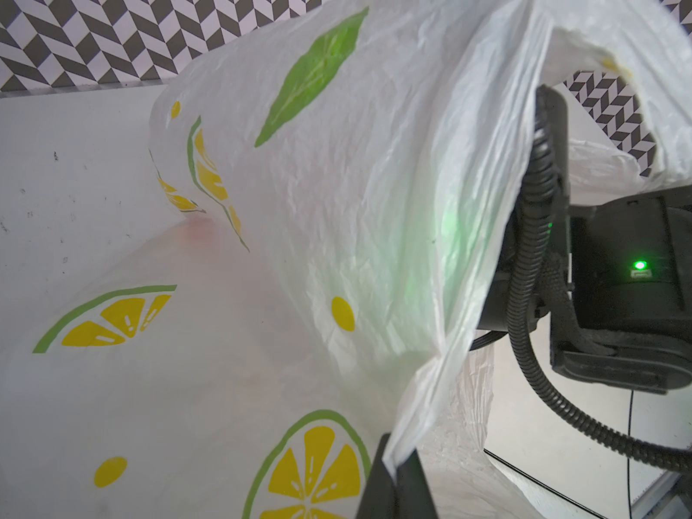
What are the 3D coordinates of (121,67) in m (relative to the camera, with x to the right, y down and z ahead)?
(-0.301, -0.244, 0.452)

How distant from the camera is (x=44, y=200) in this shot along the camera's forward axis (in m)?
0.36

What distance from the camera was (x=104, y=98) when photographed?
428mm

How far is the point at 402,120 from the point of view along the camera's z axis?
3.06 inches

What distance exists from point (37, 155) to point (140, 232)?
0.507 ft

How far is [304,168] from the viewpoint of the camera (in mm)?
103

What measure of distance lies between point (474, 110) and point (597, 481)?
16.24 inches

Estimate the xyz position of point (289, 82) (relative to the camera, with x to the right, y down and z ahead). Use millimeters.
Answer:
(-20, -61, 115)

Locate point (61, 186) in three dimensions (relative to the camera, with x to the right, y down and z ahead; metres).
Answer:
(-0.313, -0.075, 0.369)

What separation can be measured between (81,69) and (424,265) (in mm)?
565

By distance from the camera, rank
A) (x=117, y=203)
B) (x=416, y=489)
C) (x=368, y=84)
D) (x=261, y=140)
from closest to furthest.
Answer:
(x=416, y=489) → (x=368, y=84) → (x=261, y=140) → (x=117, y=203)

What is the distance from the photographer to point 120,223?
0.35 meters

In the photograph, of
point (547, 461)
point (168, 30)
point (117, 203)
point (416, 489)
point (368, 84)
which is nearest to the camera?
point (416, 489)

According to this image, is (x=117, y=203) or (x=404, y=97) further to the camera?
(x=117, y=203)

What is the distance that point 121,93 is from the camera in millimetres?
434

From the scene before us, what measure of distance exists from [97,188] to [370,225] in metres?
0.41

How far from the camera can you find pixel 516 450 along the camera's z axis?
28.4cm

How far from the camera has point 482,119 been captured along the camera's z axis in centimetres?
6.7

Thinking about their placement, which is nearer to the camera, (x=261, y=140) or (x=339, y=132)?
(x=339, y=132)

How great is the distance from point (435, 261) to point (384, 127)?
3.8 centimetres

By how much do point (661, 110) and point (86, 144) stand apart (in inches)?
20.57

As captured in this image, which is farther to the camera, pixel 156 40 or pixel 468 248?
pixel 156 40

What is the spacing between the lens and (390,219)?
7.9 centimetres
